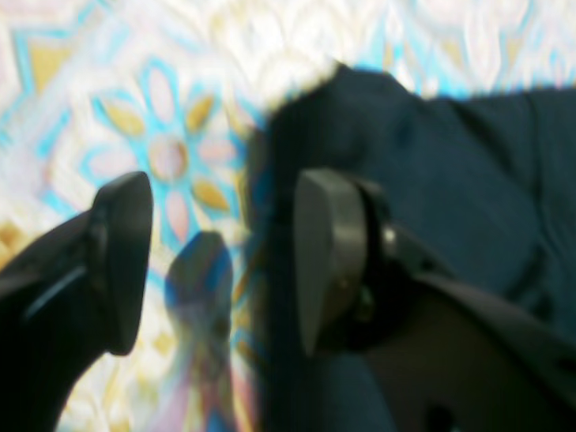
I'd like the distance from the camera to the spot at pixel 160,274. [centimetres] I'd estimate 15.9 centimetres.
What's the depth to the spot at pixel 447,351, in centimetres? It's about 7.4 centimetres away.
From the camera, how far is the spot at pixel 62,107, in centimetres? 14.5 centimetres, roughly.
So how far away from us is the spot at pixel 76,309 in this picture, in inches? Roughly 3.1 inches.
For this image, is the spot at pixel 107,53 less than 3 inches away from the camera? No.
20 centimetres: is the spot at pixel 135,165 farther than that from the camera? No.
